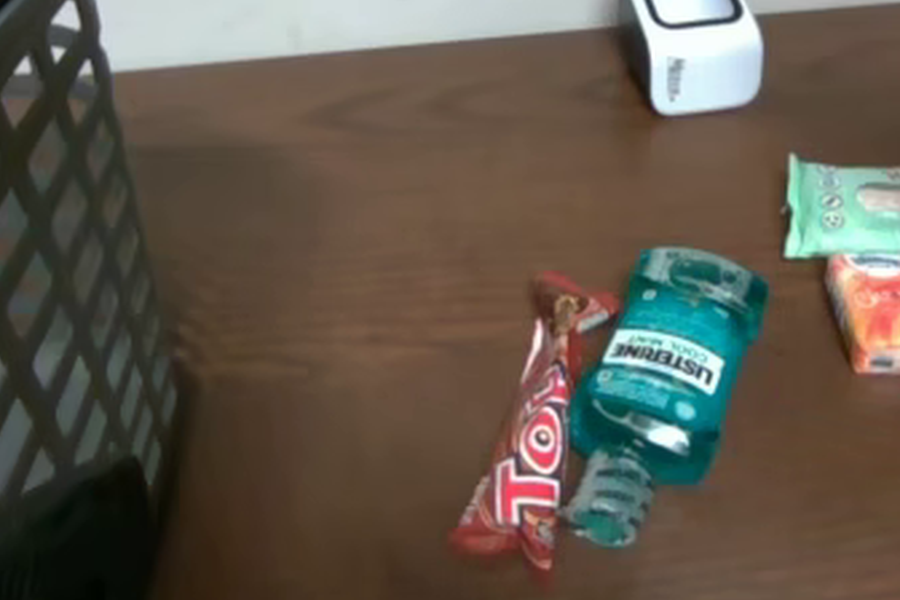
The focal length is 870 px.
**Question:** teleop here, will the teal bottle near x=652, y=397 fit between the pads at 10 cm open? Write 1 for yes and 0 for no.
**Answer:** 1

